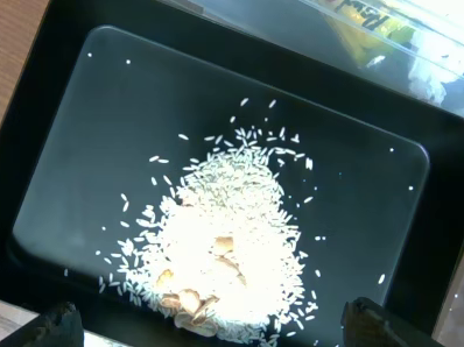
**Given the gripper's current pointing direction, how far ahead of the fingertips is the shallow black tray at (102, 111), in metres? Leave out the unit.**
0.171

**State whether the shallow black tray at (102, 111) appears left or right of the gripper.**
left

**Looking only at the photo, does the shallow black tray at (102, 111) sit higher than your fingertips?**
yes

